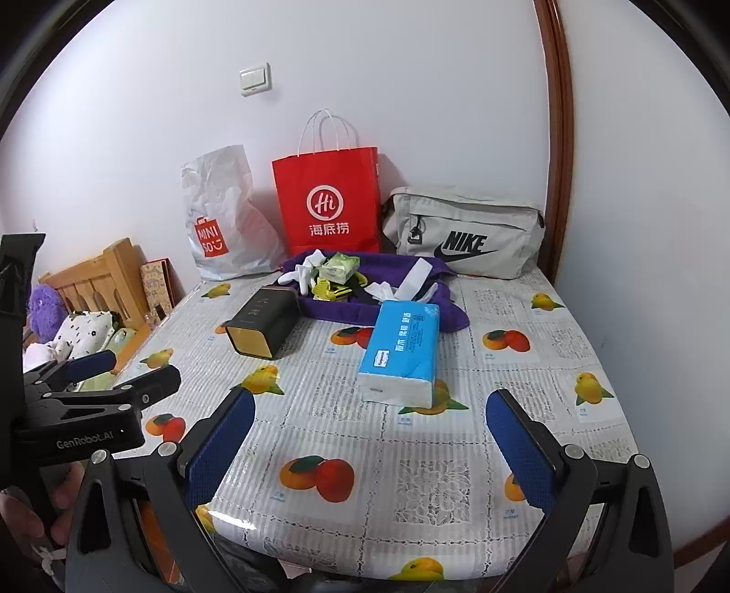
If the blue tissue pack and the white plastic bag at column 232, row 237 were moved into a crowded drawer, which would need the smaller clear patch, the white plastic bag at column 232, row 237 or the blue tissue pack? The blue tissue pack
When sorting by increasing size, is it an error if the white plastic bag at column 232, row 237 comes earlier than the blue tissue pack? Yes
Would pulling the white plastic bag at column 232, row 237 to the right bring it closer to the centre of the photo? Yes
